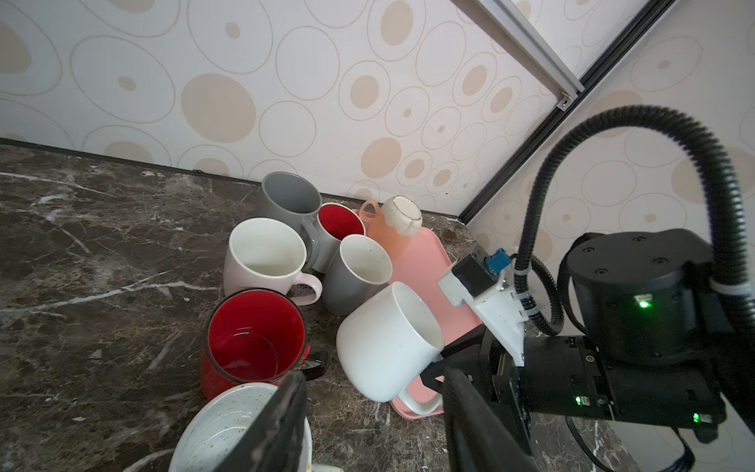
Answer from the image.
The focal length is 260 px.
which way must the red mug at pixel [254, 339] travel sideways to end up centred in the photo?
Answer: right
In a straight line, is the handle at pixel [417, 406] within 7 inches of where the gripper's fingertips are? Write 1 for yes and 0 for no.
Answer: 0
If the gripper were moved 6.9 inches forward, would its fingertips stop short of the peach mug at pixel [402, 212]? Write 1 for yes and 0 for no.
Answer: 1
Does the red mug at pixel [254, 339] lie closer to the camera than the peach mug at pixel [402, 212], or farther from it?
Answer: closer
